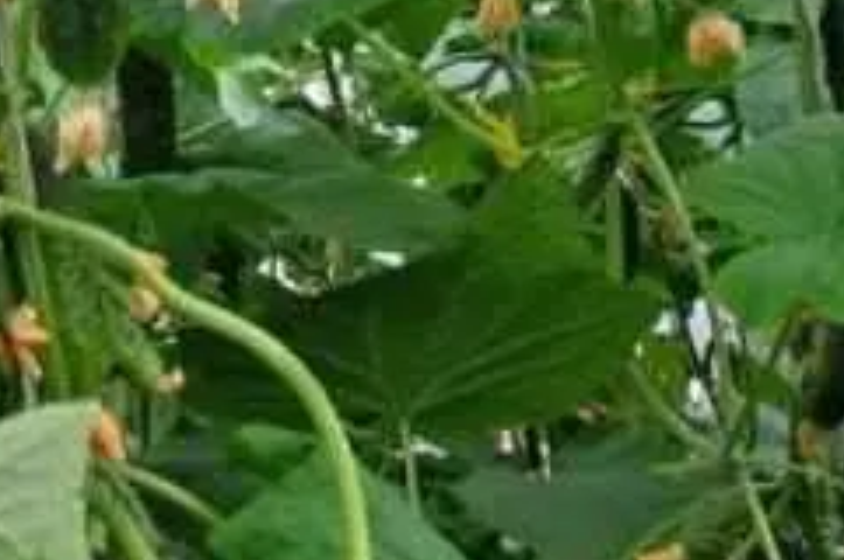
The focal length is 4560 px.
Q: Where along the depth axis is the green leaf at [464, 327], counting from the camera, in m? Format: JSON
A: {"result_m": 1.542}
